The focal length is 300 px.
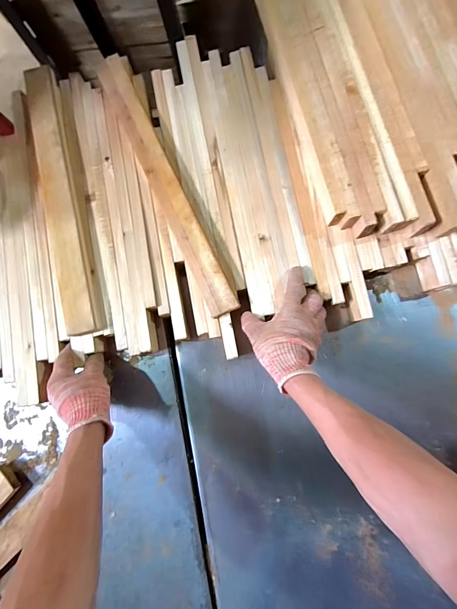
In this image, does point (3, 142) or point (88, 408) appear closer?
point (88, 408)

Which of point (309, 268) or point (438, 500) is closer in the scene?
point (438, 500)

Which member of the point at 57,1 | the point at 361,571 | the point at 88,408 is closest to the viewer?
the point at 88,408

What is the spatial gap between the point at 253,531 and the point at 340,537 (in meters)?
0.136

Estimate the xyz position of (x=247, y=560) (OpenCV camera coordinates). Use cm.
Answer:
(3.0, 40.8, 48.2)

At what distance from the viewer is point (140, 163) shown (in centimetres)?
52.5

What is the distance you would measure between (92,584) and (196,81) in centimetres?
73.7

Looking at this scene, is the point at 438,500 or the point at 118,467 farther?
the point at 118,467

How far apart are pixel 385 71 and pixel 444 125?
5.03 inches

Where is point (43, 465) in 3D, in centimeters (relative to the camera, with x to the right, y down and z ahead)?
(-31.5, 27.3, 51.4)

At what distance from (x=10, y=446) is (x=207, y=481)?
349mm

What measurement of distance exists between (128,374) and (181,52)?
603 mm

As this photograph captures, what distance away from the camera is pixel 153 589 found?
46.8 cm

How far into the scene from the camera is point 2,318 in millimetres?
509

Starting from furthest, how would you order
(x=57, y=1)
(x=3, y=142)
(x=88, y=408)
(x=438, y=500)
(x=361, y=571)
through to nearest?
1. (x=57, y=1)
2. (x=3, y=142)
3. (x=361, y=571)
4. (x=88, y=408)
5. (x=438, y=500)

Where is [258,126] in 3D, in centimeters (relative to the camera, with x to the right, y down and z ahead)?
(5.3, -31.6, 53.7)

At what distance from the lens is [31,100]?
1.811 feet

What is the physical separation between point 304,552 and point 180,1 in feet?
4.309

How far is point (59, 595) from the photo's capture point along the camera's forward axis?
0.270 meters

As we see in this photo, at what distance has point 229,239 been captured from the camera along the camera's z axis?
0.514 meters

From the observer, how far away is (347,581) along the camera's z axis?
0.468 meters

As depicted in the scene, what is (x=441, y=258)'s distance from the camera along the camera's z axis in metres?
0.485

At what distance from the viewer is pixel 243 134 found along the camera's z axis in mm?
538
